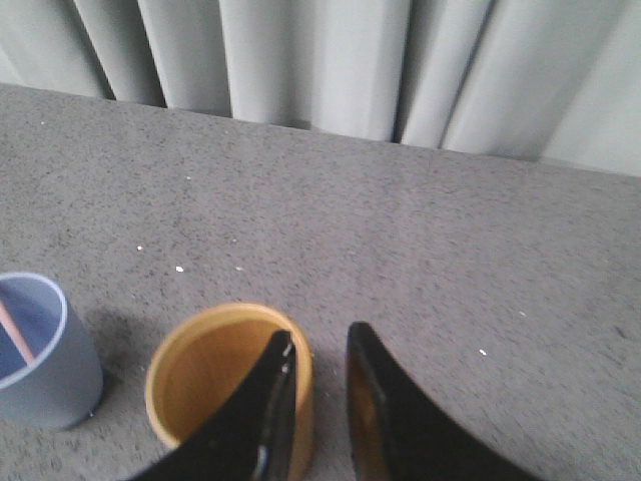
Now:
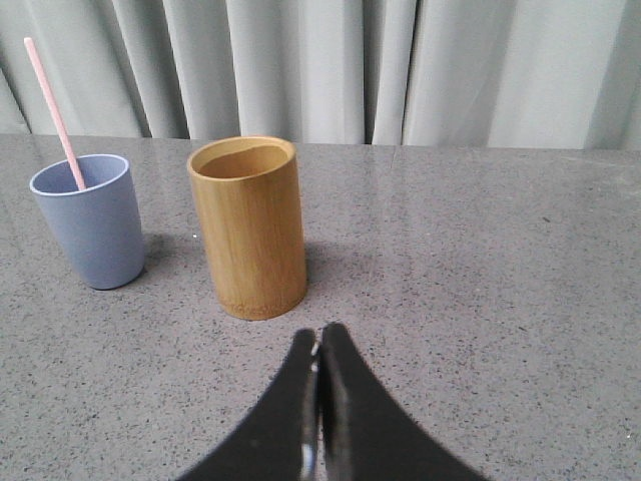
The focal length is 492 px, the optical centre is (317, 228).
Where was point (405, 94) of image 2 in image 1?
[455, 90]
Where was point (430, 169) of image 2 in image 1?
[475, 208]
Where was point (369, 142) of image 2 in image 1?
[398, 139]
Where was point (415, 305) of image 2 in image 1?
out of view
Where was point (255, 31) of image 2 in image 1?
out of view
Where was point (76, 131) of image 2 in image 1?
[15, 81]
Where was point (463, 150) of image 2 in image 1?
[519, 170]
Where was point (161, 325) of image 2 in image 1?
out of view
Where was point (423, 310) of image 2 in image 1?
out of view
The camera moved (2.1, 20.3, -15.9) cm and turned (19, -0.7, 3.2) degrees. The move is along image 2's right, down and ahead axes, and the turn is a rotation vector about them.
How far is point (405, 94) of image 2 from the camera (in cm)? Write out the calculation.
Same point in image 1: (455, 90)
Lens distortion: small
With the camera's turn undone = (455, 90) rotated by (-19, 0.7, -3.2) degrees = (453, 249)
Parallax in y = 249 − 94 = 155 px
Pixels from centre = 249 − 228 = 21 px
Depth = (focal length × move down − pixels from centre × move ahead) / parallax = (492 × 20.3 − 21 × (-15.9)) / 155 = (9987.6 − (-333.9)) / 155 = 10321.5 / 155 = 66.6 cm
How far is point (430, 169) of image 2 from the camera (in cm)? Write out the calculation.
Same point in image 1: (475, 208)
Lens distortion: small
With the camera's turn undone = (475, 208) rotated by (-19, 0.7, -3.2) degrees = (491, 366)
Parallax in y = 366 − 169 = 197 px
Pixels from centre = 366 − 228 = 138 px
Depth = (focal length × move down − pixels from centre × move ahead) / parallax = (492 × 20.3 − 138 × (-15.9)) / 197 = (9987.6 − (-2194.2)) / 197 = 12181.8 / 197 = 61.8 cm
